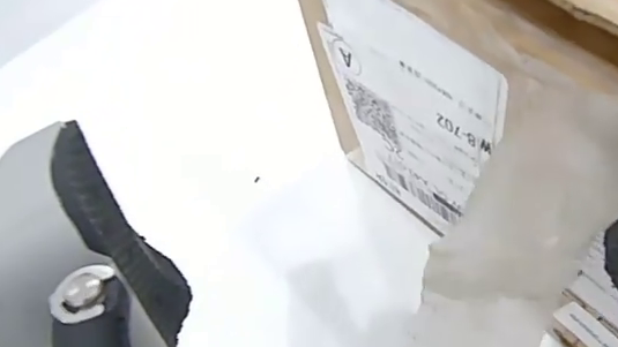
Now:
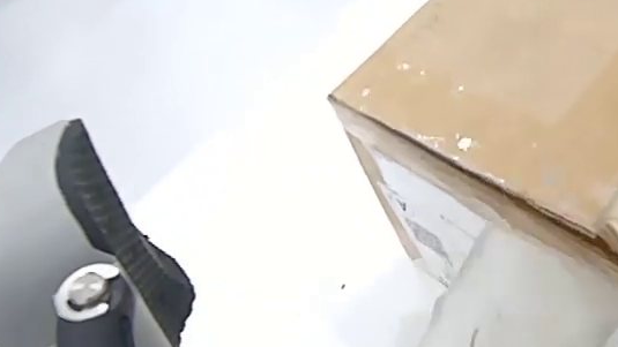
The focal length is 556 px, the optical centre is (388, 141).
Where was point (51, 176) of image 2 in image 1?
on the gripper
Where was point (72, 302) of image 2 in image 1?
on the gripper
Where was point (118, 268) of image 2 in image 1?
on the gripper
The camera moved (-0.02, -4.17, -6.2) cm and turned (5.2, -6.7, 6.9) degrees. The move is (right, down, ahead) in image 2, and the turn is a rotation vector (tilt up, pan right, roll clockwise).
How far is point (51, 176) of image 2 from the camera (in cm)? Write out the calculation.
Match in image 1: it moves with the camera, so can't triangulate
Estimated depth ≈ 7.7 cm
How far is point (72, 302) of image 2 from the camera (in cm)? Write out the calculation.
Match in image 1: it moves with the camera, so can't triangulate
Estimated depth ≈ 6.9 cm
